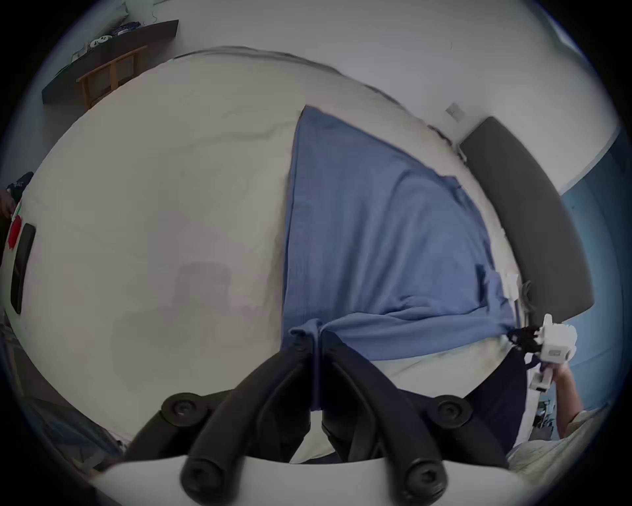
The camera sees pixel <277, 277> at a depth of 187 millimetres.
The segment joining pixel <277, 303> and pixel <386, 192> has a length of 242 millimetres.
Pixel <264, 248> appears at a camera distance of 193 millimetres.
